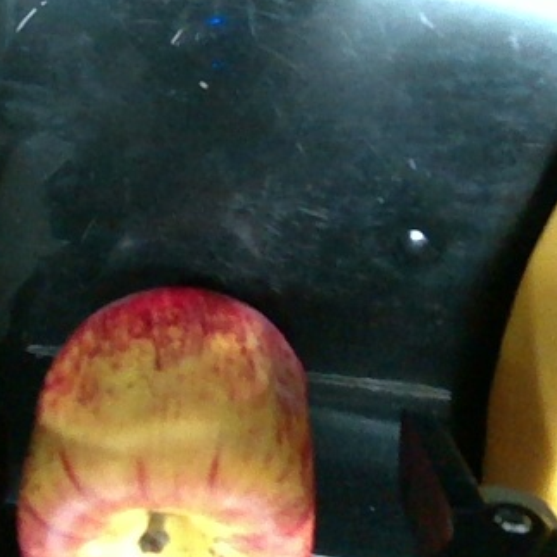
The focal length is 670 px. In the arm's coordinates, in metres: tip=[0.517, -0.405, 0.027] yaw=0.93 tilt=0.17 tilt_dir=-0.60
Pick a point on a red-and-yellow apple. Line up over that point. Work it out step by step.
Red-and-yellow apple: pixel (166, 445)
Spot straight below the gripper: (203, 444)
Error right in the image ≈ -0.004 m
Error up in the image ≈ 0.024 m
Image right, in the arm's axes = (cos(yaw), sin(yaw)) = (cos(0.93), sin(0.93)) = (0.598, 0.802)
Image up, in the arm's axes = (-sin(yaw), cos(yaw)) = (-0.802, 0.598)
Move = error right · image right + error up · image up = -0.004 · (0.598, 0.802) + 0.024 · (-0.802, 0.598) = (-0.022, 0.011) m
Target = tip + move = (0.517, -0.405) + (-0.022, 0.011) = (0.495, -0.394) m
Length of the move = √((-0.022)² + 0.011²) = 0.025 m
Lined up before the move (within 0.02 m)? 0.025 ≥ 0.02, so no
